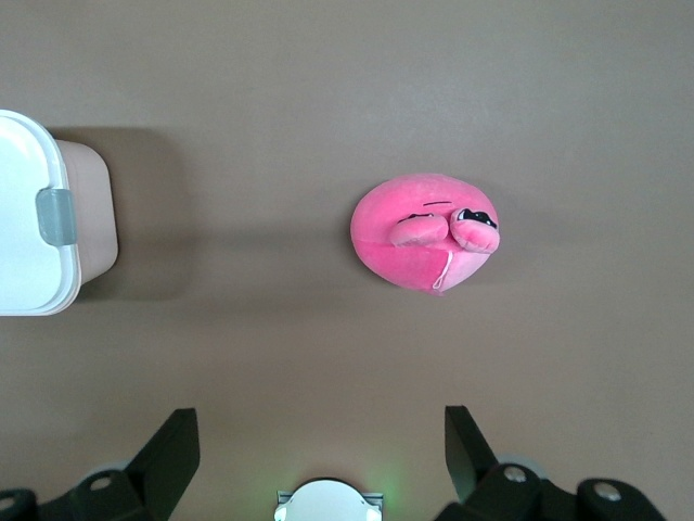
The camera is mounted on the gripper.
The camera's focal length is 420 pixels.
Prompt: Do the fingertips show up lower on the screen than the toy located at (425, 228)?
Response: yes

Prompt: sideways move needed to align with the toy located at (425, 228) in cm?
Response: right by 9.2

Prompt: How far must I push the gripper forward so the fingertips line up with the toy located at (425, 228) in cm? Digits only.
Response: 27.8

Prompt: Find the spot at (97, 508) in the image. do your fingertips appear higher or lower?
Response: higher

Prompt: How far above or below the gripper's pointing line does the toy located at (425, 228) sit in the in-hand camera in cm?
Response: up by 6.3

